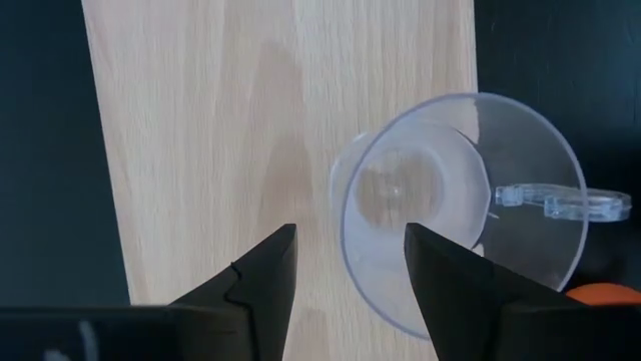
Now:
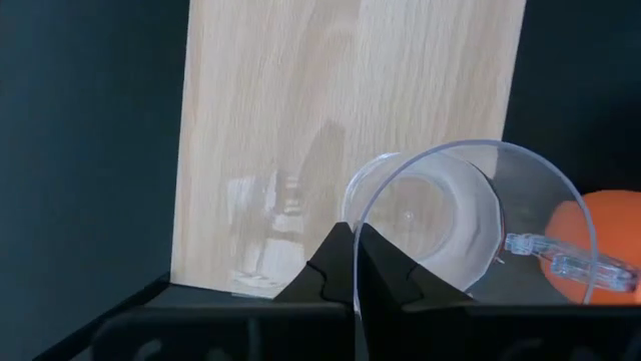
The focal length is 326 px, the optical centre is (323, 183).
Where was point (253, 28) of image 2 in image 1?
[196, 226]
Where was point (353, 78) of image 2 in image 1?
[320, 256]
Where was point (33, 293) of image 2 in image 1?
out of view
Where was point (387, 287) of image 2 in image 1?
on the gripper
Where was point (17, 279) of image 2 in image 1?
out of view
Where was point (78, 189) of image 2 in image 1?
out of view
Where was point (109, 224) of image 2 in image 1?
out of view
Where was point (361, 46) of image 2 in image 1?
[321, 221]
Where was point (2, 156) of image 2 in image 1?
out of view
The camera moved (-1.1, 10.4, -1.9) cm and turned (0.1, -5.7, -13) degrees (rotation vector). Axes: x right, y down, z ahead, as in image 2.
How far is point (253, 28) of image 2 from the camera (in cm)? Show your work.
Match in image 1: (196, 226)
Lens distortion: small
Corrected for the turn = (196, 226) rotated by (-0.1, 5.7, 13) degrees = (226, 200)
Disparity in y = 200 − 28 = 172 px
Pixels from centre = 200 − 183 = 17 px
Depth = (focal length × move down − pixels from centre × move ahead) ÷ disparity = (326 × 10.4 − 17 × (-1.9)) ÷ 172 = (3390.4 − (-32.3)) ÷ 172 = 3422.7 ÷ 172 = 19.9 cm
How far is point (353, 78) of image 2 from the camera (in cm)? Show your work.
Match in image 1: (320, 256)
Lens distortion: small
Corrected for the turn = (320, 256) rotated by (-0.1, 5.7, 13) degrees = (336, 258)
Disparity in y = 258 − 78 = 180 px
Pixels from centre = 258 − 183 = 75 px
Depth = (focal length × move down − pixels from centre × move ahead) ÷ disparity = (326 × 10.4 − 75 × (-1.9)) ÷ 180 = (3390.4 − (-142.5)) ÷ 180 = 3532.9 ÷ 180 = 19.6 cm
